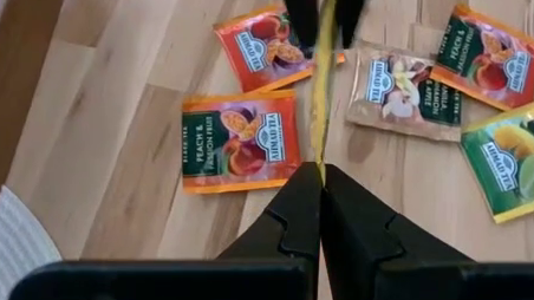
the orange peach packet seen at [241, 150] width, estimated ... 7 centimetres
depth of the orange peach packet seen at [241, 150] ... 25 centimetres
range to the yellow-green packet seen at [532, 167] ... 25 centimetres
